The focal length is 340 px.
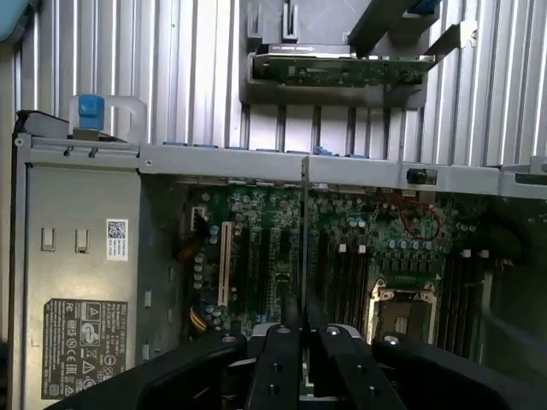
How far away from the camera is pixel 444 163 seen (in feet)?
1.264

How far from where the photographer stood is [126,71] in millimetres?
354

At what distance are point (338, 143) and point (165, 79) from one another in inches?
7.89

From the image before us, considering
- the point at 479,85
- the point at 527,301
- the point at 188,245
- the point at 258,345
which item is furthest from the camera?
the point at 479,85

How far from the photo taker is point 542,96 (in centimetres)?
38.8

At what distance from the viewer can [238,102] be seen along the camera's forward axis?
0.365 m

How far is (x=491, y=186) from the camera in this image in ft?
0.696

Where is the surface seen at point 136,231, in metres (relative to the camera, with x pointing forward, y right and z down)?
(0.205, -0.083, 0.014)

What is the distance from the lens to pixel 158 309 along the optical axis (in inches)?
10.49

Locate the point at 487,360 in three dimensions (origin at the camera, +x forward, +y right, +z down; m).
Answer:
(0.371, 0.240, 0.170)

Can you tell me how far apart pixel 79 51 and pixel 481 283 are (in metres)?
0.504

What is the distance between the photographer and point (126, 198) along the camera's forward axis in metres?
0.203

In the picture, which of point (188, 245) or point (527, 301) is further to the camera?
point (527, 301)

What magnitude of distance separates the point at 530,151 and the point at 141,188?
1.405 ft

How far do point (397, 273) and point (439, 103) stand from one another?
19.9 centimetres

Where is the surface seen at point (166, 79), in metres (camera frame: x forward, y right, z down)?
(0.358, -0.114, -0.138)

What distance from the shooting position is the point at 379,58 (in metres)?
0.289

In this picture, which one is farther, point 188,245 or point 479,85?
point 479,85

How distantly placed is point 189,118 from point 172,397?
1.046ft

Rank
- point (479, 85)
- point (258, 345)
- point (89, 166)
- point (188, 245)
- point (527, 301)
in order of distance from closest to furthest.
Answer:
1. point (258, 345)
2. point (89, 166)
3. point (188, 245)
4. point (527, 301)
5. point (479, 85)

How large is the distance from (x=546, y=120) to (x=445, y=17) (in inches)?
6.66

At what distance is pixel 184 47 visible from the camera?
0.357m
